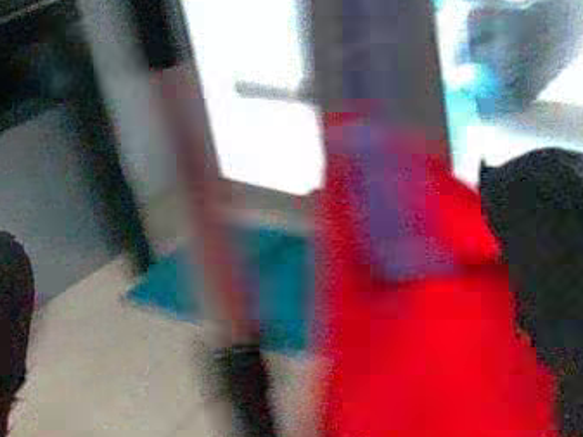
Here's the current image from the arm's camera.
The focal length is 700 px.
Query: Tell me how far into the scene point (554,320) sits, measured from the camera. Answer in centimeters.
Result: 9.3 centimeters.
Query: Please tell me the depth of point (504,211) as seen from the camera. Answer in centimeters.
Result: 10.6 centimeters.
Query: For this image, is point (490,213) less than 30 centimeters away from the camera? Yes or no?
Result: Yes.
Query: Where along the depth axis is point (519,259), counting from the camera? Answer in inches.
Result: 4.0 inches.
